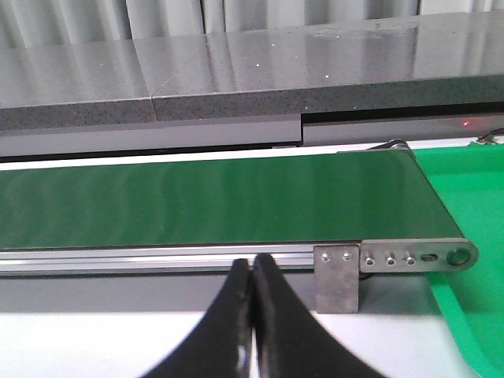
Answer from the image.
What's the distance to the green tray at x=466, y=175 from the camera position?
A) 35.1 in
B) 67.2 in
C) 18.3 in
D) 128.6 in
C
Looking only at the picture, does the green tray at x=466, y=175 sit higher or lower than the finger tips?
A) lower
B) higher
B
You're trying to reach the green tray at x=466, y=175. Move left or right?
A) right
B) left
A
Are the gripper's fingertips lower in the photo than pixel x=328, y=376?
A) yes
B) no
B
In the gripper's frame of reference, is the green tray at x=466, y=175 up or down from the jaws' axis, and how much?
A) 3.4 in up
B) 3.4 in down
B
